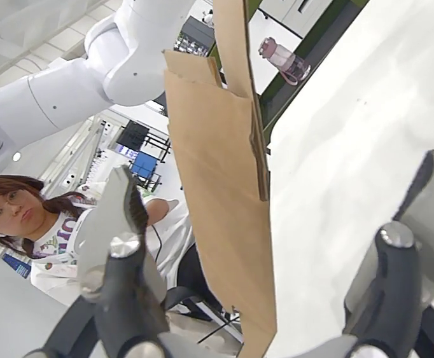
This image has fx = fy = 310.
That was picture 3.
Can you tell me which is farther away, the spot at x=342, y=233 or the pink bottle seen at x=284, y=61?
pink bottle seen at x=284, y=61
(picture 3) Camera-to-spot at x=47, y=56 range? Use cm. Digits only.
541.3
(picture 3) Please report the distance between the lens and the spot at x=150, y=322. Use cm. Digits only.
7.4
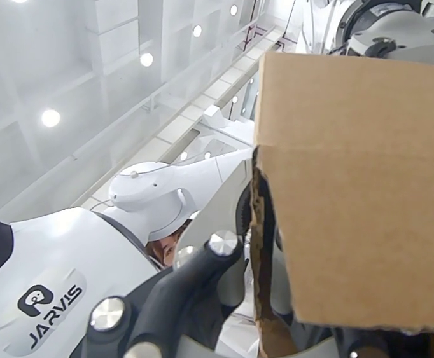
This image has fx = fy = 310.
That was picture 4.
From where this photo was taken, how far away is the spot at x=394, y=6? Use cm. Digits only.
19.8
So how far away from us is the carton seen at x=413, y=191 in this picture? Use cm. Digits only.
6.4
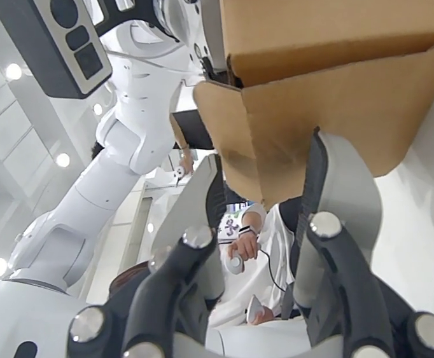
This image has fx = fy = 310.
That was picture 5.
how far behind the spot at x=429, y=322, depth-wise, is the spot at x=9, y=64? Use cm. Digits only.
462.2
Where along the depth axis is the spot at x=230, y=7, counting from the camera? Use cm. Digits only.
10.9
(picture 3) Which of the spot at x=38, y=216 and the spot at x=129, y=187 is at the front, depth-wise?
spot at x=129, y=187
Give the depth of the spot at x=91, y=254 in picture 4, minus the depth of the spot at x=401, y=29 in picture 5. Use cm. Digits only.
34.6
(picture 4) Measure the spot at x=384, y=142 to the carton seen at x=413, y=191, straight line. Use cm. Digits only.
1.9
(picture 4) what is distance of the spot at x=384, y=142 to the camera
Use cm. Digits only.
7.7
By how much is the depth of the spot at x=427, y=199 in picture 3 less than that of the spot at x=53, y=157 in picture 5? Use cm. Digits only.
532.2
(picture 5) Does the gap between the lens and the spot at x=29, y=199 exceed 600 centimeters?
No.
